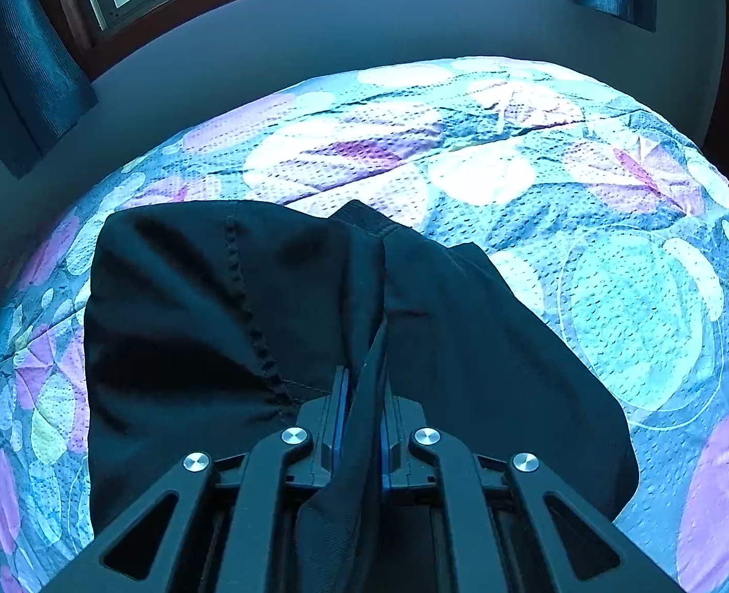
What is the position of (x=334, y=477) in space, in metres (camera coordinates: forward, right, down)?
(0.068, -0.007, 0.044)

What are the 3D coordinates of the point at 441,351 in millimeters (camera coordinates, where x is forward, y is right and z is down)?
(143, 36, 25)

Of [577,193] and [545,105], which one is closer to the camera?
[577,193]

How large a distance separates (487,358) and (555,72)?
575 mm

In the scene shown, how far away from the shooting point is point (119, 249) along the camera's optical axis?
0.454 feet

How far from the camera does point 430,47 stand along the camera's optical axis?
1.730ft

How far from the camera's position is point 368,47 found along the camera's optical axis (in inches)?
19.98

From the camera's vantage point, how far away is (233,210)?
0.155 m

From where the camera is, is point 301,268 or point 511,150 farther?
point 511,150

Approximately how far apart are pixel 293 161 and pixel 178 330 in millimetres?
221

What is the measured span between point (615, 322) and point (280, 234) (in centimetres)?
21.4

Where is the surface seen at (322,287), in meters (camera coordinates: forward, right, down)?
(0.151, -0.020, -0.004)

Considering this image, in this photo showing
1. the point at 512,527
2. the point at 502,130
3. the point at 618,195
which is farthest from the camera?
the point at 502,130

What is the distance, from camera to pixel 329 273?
15.4 centimetres

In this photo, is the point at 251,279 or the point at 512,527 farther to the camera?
the point at 251,279

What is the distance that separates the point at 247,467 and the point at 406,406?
0.048 meters

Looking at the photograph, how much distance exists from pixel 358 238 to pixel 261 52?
0.571 m

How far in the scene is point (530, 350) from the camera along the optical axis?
0.445 feet

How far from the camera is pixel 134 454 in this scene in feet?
0.391

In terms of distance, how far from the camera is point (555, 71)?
0.394m

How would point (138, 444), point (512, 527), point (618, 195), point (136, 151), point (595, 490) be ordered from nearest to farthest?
point (512, 527), point (595, 490), point (138, 444), point (618, 195), point (136, 151)

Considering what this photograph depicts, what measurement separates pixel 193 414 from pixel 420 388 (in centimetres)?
11.0

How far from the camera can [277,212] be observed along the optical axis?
15.8 cm
